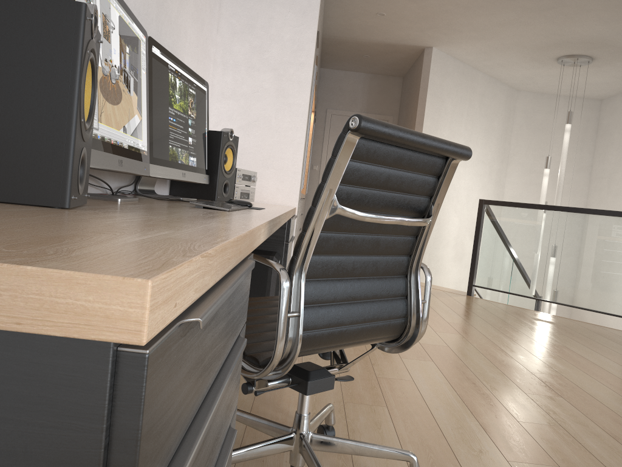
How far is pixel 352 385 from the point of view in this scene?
2417 mm

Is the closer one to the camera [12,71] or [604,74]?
[12,71]

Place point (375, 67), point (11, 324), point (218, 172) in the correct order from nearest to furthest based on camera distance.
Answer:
1. point (11, 324)
2. point (218, 172)
3. point (375, 67)

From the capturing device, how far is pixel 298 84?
10.8 feet

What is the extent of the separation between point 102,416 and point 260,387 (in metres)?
1.07

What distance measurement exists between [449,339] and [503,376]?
71cm

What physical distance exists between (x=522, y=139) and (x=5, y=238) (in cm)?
823

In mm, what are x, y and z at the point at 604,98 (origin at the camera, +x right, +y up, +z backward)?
(4179, 1927, -7680)

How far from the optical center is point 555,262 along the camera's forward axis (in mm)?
4988

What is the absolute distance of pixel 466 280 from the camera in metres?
7.42

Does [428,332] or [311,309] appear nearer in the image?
[311,309]

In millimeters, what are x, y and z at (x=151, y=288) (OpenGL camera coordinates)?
(-99, -34, -335)

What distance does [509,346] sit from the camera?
11.6 feet

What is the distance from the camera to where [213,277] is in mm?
561

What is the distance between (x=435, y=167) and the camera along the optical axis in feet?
4.57

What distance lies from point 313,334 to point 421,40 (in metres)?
5.46

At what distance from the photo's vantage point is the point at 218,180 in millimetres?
2530

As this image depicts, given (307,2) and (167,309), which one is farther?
(307,2)

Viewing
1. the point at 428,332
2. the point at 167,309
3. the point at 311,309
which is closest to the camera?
the point at 167,309

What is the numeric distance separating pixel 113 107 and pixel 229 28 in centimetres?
212

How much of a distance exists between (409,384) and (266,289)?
80 centimetres

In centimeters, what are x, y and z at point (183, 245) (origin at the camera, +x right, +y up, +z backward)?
(-13, -1, -54)

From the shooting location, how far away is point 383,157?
1239mm
